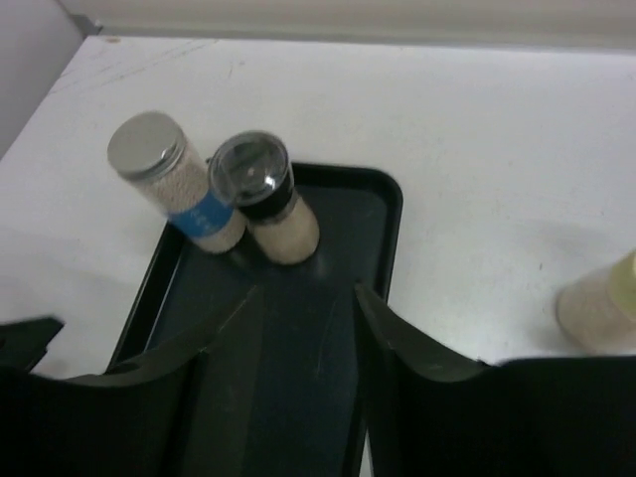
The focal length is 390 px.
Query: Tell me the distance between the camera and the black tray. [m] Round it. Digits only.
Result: 0.33
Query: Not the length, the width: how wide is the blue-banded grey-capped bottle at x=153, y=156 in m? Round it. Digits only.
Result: 0.05
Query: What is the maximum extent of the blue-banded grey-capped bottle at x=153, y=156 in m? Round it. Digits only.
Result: 0.15
